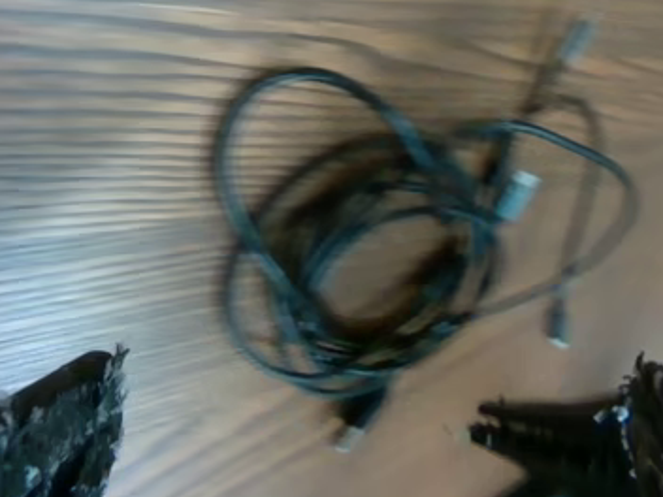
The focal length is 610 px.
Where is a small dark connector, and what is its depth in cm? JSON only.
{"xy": [362, 407], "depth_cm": 32.5}
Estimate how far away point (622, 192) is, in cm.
44.7
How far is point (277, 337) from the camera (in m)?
0.267
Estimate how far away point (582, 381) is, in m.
0.535
